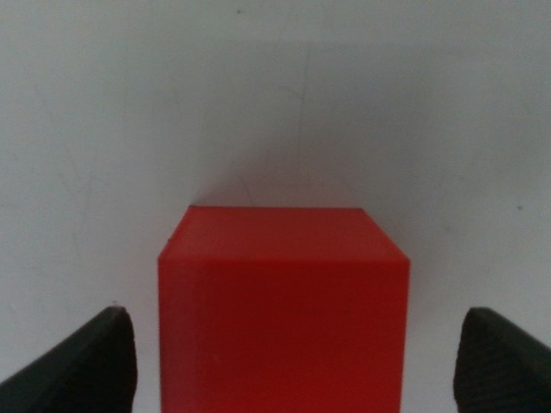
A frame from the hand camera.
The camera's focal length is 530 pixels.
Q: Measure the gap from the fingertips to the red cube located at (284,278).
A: About 0.021 meters
